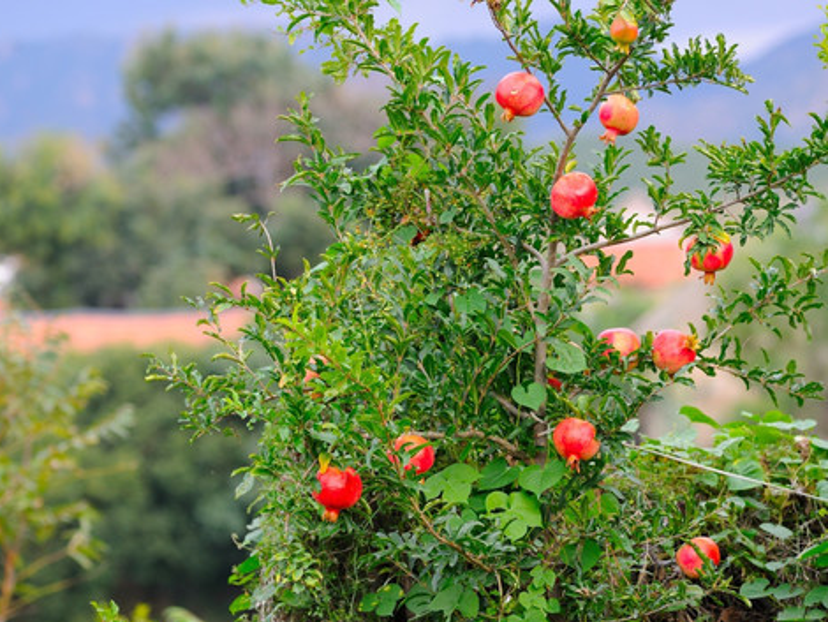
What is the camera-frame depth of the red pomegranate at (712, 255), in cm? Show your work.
Opposite edges: (725, 233), (707, 283)
Physical size parallel to the image plane ≈ 8.3 cm
Size in pixels = √((725 - 707)² + (283 - 233)²) = 53 px
Focal length ≈ 3050 px
Depth = focal length × physical size / size in pixels = 3050 × 8.3 / 53 = 477.6 cm
